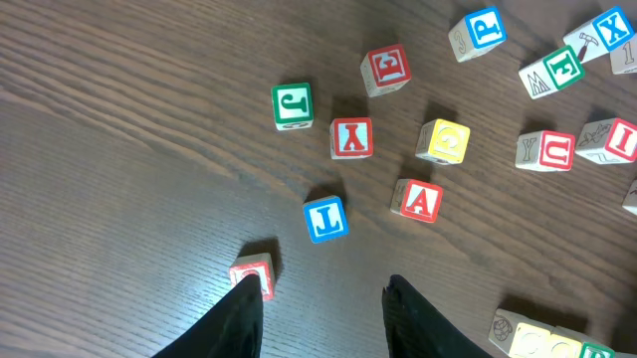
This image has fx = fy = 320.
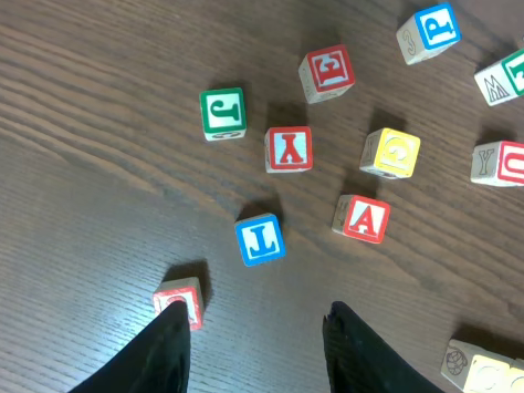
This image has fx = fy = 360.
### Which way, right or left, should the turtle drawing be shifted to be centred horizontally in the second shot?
left

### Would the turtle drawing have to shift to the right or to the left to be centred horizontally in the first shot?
left

